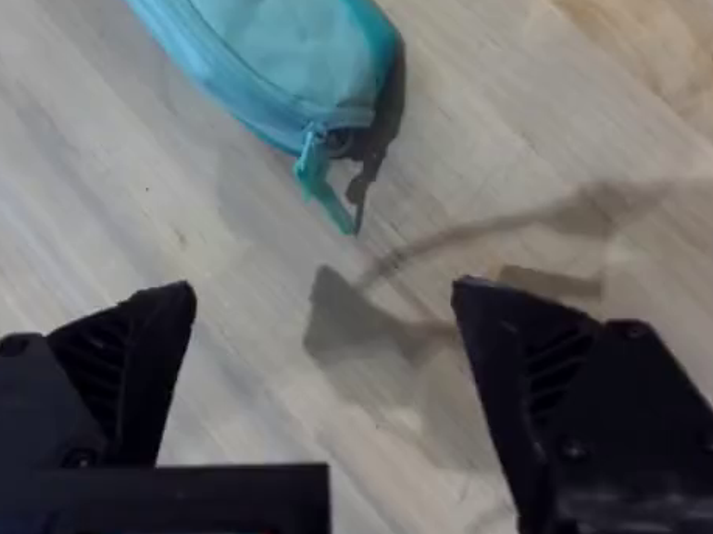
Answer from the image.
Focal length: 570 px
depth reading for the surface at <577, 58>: 0.240 m
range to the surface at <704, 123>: 0.229 m
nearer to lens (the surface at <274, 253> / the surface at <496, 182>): the surface at <496, 182>
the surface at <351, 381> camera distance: 0.296 m
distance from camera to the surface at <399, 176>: 0.273 m
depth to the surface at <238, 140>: 0.300 m
